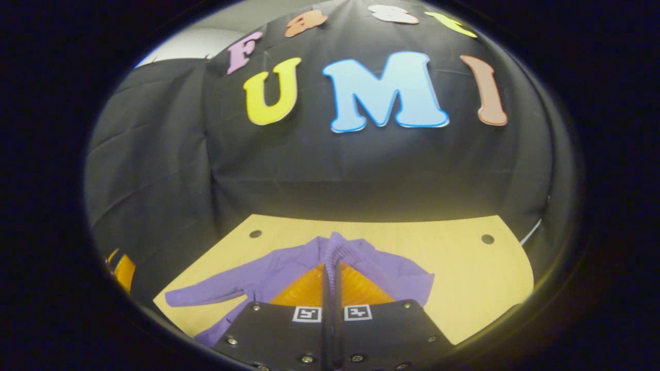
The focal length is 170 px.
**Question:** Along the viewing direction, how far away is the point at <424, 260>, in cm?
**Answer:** 34.2cm.

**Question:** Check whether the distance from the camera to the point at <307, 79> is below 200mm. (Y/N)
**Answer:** N.

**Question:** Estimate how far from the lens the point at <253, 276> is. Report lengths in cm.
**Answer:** 34.7cm.

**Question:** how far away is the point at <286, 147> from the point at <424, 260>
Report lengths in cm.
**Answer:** 58.8cm.

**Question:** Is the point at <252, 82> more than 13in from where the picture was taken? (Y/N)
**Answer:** Y.

